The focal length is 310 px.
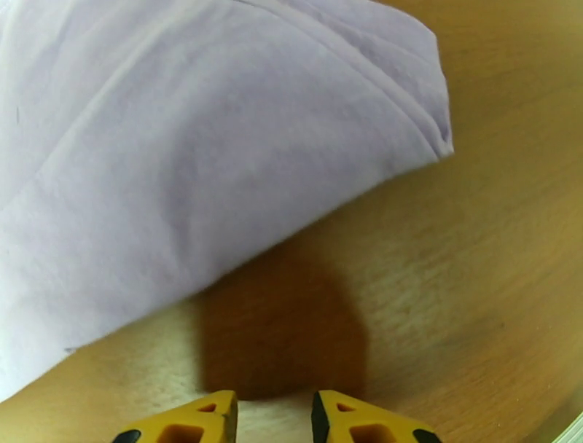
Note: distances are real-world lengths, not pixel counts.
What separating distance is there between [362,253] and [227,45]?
71 mm

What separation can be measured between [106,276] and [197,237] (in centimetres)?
3.6

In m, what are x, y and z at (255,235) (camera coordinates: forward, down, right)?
(0.083, -0.002, -0.008)

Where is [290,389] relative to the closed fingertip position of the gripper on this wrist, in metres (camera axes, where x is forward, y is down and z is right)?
(0.003, 0.000, -0.001)

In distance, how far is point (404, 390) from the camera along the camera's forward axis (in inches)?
3.67

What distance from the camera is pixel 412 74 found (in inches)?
2.88

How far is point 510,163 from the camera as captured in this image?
0.253 ft

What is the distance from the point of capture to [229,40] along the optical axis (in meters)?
0.072

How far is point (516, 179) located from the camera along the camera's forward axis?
7.8cm

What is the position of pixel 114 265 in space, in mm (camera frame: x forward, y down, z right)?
(86, 7, -54)

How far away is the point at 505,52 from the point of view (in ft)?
0.225

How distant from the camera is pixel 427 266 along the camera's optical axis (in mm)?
84

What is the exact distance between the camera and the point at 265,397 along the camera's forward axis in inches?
3.71

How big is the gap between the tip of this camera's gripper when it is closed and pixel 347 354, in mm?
22

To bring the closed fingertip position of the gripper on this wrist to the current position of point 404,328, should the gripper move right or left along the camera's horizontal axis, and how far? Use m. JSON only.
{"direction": "right", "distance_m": 0.035}

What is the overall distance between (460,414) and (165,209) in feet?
0.448

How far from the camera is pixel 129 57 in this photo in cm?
7.3

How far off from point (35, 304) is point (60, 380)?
0.039 m

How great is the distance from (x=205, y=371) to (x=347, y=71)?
0.333 ft

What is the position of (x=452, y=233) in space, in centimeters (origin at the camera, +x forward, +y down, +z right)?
(8.2, -0.3, 5.0)

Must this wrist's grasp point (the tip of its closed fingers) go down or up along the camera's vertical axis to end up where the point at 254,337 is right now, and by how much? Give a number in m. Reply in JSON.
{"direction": "up", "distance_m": 0.020}

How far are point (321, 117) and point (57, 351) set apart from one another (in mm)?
133
